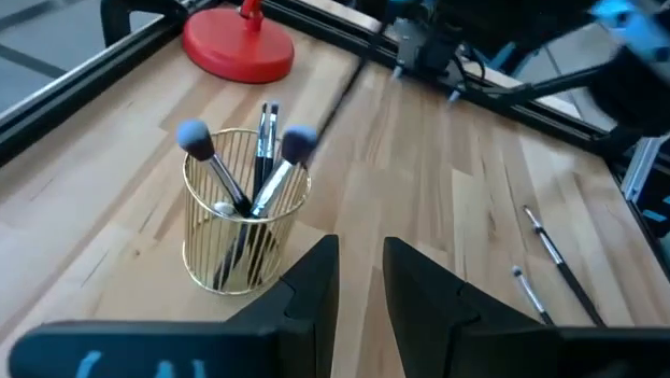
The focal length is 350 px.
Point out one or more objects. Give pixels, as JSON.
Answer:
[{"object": "gold wire cup", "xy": [245, 213]}]

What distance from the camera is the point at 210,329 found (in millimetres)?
34

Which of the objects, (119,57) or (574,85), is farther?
(574,85)

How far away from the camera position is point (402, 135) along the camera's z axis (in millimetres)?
482

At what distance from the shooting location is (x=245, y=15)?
437 mm

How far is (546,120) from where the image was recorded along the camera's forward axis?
2.035ft

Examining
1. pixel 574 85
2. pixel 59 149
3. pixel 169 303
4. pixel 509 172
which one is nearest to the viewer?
pixel 169 303

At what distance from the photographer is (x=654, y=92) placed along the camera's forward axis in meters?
0.148

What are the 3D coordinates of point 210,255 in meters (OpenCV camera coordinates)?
(-0.085, 0.045, 0.236)

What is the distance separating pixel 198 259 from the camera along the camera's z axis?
0.256m

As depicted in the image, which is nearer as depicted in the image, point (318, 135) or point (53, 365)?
point (53, 365)

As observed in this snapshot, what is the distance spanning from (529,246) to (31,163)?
509mm

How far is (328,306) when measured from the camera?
6.6cm

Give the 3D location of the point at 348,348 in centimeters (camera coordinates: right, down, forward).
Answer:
(1.1, 12.5, 27.0)

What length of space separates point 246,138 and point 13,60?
1.966m

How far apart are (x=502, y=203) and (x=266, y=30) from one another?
1.312 feet

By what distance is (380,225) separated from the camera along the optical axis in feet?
1.189

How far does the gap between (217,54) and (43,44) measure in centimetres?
185.4
